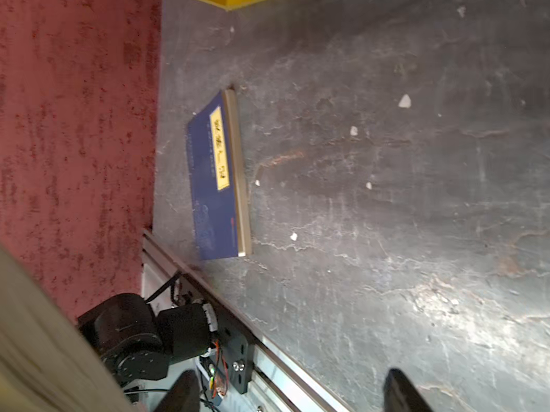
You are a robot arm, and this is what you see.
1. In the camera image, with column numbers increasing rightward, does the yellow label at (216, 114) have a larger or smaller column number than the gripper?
smaller
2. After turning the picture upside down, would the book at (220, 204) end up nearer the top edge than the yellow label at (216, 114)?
yes
